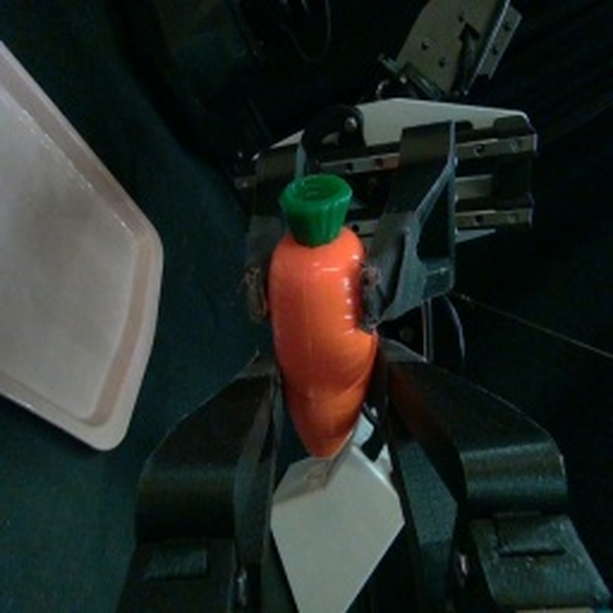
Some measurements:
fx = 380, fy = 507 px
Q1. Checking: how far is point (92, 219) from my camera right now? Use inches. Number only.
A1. 10.7

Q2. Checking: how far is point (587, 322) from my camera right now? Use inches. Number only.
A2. 21.3

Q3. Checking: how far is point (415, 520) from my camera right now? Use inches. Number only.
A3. 4.1

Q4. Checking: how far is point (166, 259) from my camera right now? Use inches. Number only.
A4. 13.7

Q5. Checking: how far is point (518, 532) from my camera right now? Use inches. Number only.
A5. 2.7

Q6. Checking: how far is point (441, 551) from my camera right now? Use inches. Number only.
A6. 3.9

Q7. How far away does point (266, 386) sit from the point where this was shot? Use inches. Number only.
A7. 4.1

